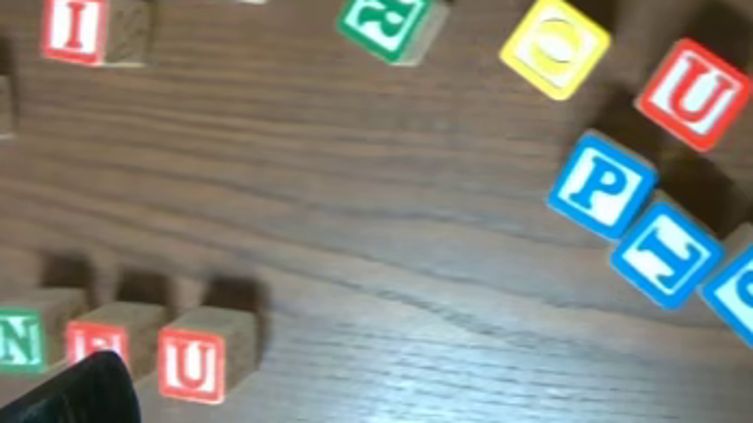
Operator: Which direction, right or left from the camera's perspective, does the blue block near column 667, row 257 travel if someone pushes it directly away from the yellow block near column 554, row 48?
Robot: right
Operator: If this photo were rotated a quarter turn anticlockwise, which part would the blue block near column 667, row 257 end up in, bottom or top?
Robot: top
